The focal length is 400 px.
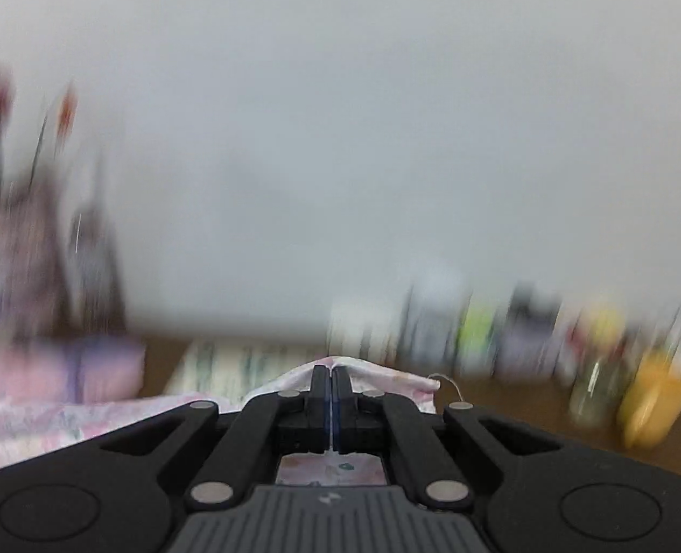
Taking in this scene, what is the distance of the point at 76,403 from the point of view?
0.414 meters

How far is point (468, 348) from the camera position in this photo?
56.9cm

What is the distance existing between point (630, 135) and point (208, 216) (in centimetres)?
66.6

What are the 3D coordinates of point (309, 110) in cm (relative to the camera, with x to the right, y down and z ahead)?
(-4.1, -22.1, 49.9)

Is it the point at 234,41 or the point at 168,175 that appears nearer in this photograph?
the point at 234,41

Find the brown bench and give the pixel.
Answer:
(510, 410)

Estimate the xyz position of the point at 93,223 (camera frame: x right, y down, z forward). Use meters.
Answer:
(-0.384, -0.083, 0.536)

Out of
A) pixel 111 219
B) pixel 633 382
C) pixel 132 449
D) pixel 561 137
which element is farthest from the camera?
pixel 111 219

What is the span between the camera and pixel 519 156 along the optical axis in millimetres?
511

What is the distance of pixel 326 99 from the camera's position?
0.492 meters

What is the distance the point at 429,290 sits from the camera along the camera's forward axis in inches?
21.19

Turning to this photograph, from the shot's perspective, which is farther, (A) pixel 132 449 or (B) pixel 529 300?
(B) pixel 529 300

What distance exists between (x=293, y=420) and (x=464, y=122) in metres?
0.505

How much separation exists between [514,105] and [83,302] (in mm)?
714

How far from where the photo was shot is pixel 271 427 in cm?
8.0

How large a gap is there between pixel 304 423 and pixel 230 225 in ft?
1.685

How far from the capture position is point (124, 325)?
0.626m

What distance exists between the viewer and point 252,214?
1.843ft
